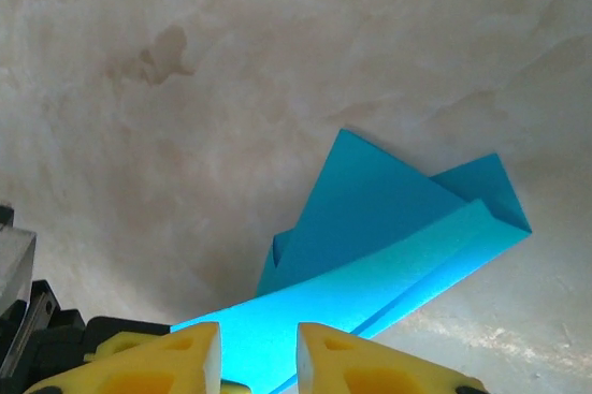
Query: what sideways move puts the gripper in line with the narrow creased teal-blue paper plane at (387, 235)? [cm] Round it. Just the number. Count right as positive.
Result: +5
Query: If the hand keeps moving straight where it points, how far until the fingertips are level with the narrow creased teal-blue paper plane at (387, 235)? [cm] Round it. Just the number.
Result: 6
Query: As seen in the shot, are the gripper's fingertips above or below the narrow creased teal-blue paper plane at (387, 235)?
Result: below
